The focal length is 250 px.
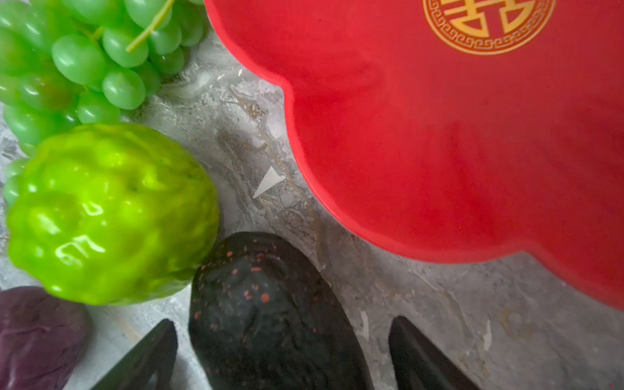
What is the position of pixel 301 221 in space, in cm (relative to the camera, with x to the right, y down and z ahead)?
(-0.6, 1.3, 13.4)

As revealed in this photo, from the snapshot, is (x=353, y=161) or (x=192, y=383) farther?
(x=192, y=383)

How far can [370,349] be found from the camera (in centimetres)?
13.0

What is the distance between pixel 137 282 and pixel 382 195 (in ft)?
0.288

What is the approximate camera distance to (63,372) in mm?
115

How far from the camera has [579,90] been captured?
0.131 meters

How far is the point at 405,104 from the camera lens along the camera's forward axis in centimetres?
13.3

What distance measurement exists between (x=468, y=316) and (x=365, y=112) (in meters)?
0.102

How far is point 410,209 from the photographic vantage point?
0.091 metres

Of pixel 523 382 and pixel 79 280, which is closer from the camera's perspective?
pixel 79 280

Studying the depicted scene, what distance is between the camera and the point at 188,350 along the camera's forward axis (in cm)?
13.2

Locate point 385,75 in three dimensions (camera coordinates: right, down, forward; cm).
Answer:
(3.7, -5.8, 13.4)

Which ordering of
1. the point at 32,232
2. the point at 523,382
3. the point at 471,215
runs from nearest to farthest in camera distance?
the point at 32,232
the point at 471,215
the point at 523,382

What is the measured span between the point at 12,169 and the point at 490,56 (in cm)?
26.3

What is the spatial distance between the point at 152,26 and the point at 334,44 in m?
0.082

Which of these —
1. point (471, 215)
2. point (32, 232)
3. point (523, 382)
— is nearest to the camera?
point (32, 232)

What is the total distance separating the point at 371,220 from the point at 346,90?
6.2cm

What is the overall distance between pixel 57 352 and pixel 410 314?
0.174 m

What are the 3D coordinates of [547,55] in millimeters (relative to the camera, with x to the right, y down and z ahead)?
(109, -62, 132)

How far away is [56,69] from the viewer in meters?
0.099

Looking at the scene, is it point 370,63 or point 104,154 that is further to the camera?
point 370,63

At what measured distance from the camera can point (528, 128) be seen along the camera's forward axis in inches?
5.14

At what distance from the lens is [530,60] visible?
13.2cm
